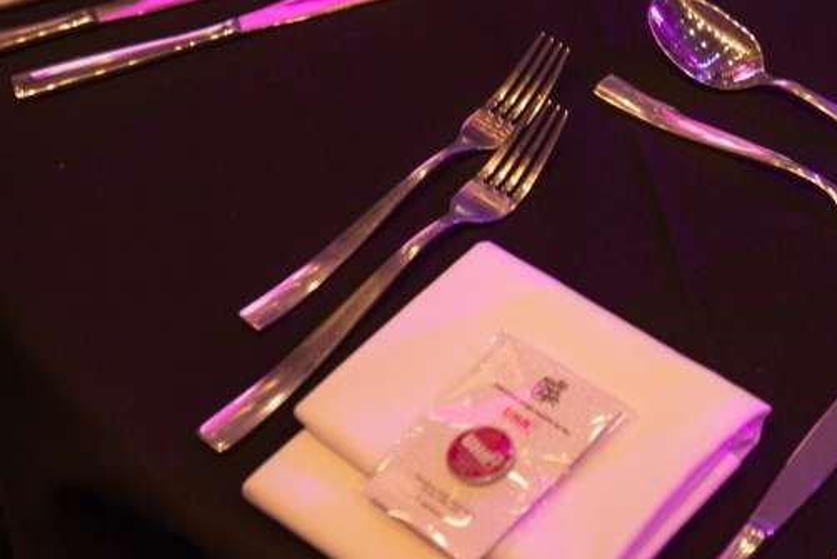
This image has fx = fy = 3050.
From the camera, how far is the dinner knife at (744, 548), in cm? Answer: ~98.7 cm
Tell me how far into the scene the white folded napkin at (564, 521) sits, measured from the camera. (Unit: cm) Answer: ~98.6 cm
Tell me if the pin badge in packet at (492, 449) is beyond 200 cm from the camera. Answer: No
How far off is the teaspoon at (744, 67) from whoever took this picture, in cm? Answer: ~114.5 cm
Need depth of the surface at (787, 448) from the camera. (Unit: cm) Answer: ~102.1 cm
